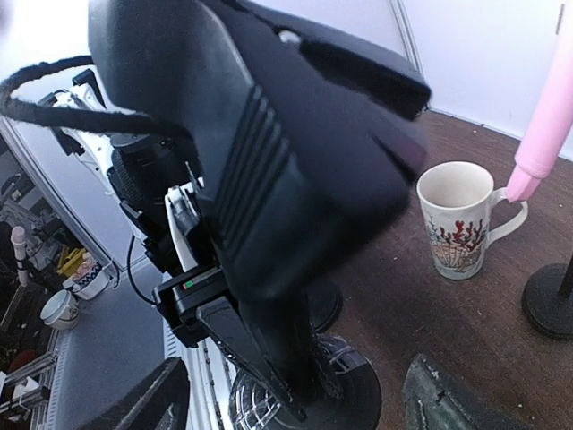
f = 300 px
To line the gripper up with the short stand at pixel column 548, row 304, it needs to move 0.30 m to the right.
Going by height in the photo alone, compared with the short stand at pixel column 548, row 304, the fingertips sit lower.
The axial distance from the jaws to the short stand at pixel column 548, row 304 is 0.13 m.
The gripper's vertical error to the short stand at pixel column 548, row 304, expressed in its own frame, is 0.12 m down.
